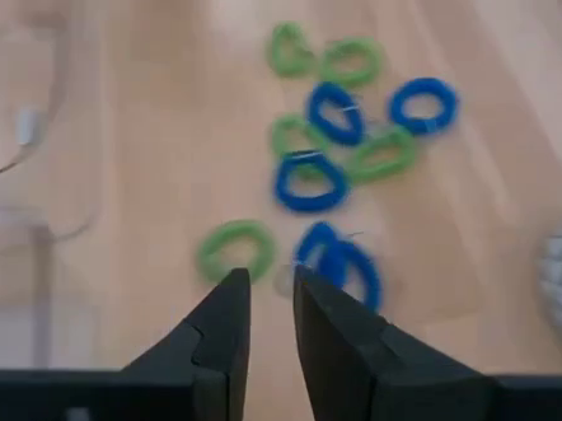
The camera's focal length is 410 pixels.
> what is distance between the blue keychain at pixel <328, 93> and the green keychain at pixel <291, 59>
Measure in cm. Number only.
4.9
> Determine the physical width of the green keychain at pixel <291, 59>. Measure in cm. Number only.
3.8
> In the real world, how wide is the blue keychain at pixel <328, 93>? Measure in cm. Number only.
5.4
